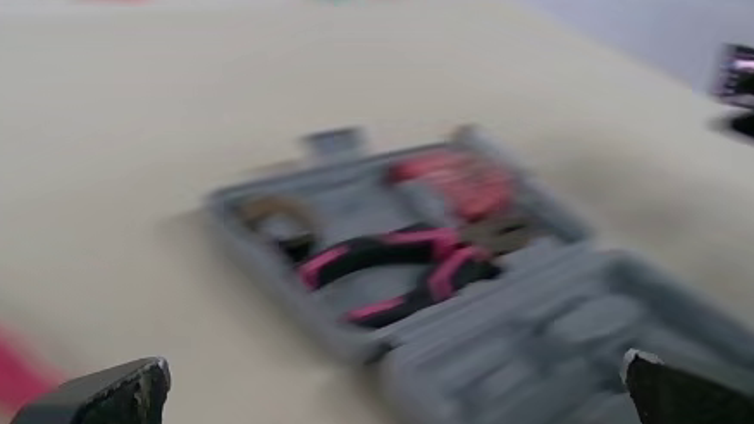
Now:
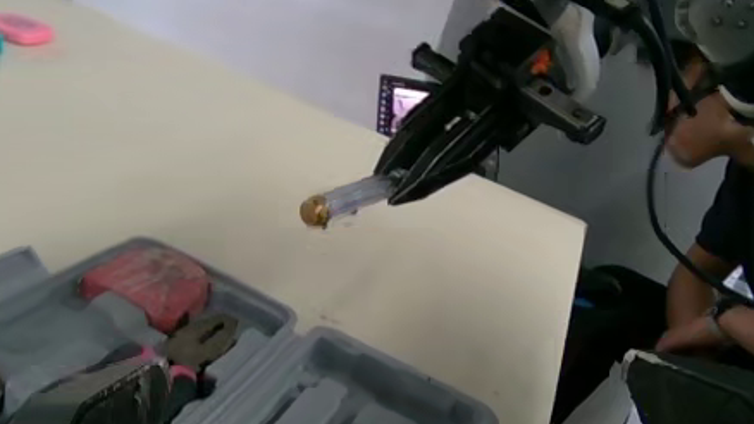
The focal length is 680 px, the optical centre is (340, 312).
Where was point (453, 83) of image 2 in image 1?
moved
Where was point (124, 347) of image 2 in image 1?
[422, 222]
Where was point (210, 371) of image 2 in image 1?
[501, 260]
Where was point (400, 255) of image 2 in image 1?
[722, 211]
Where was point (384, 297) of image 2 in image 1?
[696, 244]
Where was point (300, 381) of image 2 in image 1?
[590, 291]
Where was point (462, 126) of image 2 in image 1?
moved
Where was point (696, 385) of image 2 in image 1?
on the gripper
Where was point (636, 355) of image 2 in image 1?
on the gripper
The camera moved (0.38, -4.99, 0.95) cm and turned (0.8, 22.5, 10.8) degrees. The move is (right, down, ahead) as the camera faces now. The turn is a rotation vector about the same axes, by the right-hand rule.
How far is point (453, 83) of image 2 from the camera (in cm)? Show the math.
Match in image 1: it moved, so can't triangulate
Depth ≈ 33.9 cm
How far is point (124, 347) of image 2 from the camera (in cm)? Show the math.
Match in image 1: (422, 222)
Lens distortion: small
With the camera's turn undone = (422, 222) rotated by (-0.8, -22.5, -10.8) degrees = (133, 240)
Shift in y = 240 - 347 = -107 px
Pixels from centre = 240 - 312 = -72 px
Depth = (focal length · move down - pixels from centre · move ahead) / shift = (680 · (-4.99) - (-72) · 0.95) / (-107) = (-3393.2 - (-68.4)) / (-107) = -3324.8 / (-107) = 31.1 cm
